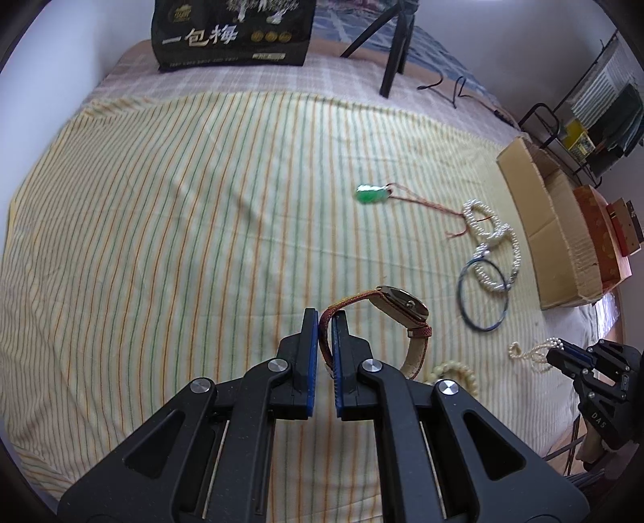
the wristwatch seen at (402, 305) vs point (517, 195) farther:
Point (517, 195).
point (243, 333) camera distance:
0.15m.
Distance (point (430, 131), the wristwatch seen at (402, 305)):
0.27m.
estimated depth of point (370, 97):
0.29m.
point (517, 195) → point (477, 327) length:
0.22m.
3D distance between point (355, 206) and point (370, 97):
0.20m.
